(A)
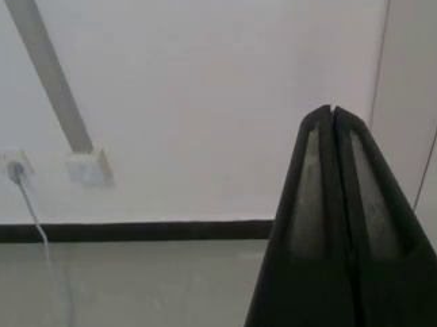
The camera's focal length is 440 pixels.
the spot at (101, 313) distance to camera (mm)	1092
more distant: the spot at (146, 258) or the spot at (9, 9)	spot at (146, 258)
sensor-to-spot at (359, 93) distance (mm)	805
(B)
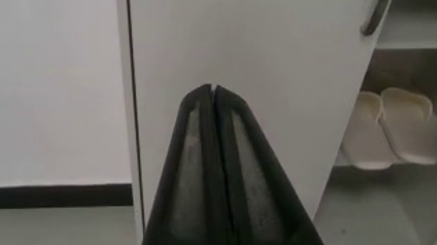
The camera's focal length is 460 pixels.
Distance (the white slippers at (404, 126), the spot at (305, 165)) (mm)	261
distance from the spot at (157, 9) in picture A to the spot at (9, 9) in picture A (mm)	226
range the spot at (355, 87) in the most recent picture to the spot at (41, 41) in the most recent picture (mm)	501
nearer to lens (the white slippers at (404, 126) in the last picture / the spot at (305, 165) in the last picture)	spot at (305, 165) in the last picture
